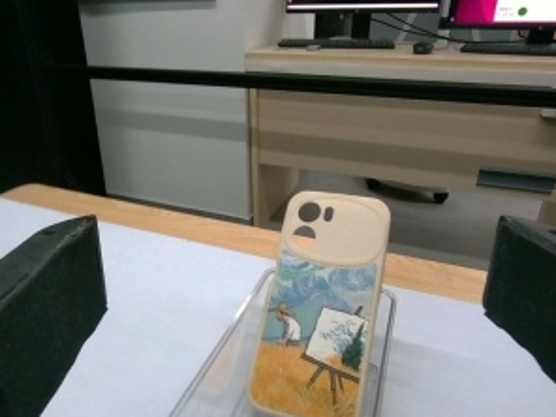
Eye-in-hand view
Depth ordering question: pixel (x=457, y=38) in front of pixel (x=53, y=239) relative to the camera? No
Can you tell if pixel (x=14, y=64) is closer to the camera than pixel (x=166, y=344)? No
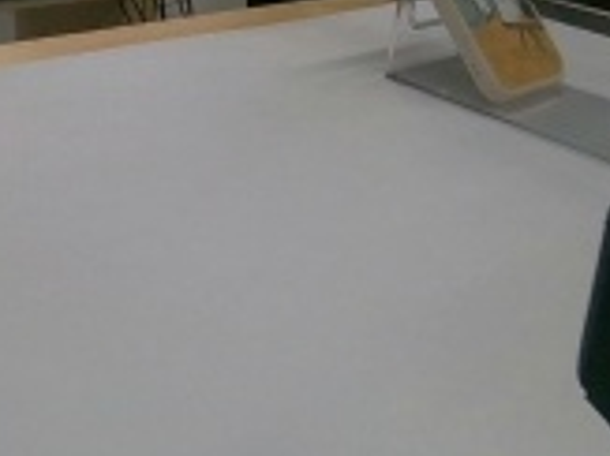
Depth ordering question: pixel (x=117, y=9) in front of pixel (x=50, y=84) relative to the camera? No
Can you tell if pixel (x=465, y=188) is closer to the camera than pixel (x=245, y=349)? No
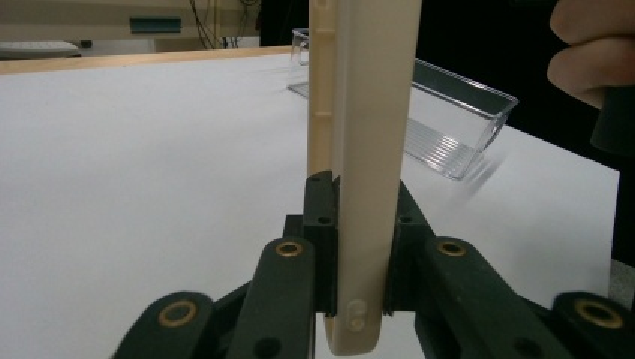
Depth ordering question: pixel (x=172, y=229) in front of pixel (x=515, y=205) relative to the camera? Yes
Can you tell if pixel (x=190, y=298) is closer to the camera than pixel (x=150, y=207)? Yes
